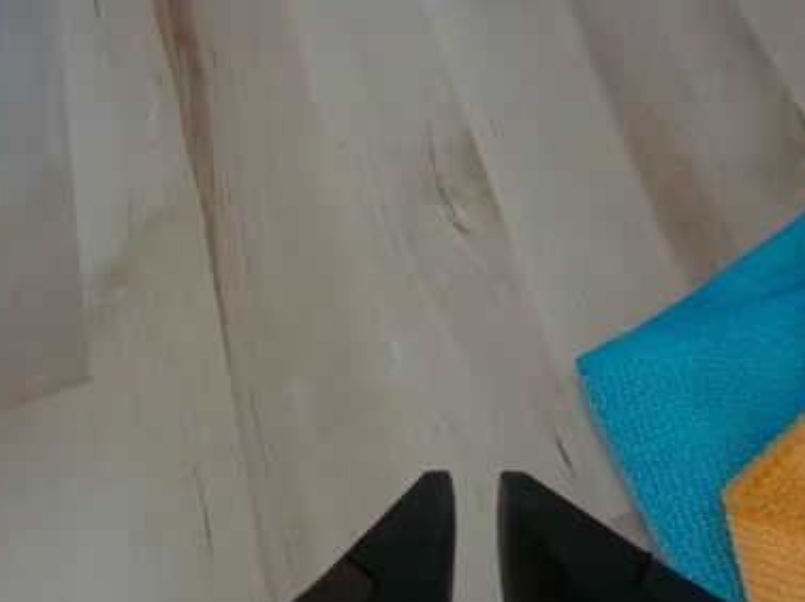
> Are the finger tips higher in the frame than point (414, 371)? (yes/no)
No.
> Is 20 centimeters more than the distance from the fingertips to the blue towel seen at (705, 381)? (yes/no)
Yes.
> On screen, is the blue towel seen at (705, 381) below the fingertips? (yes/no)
No.
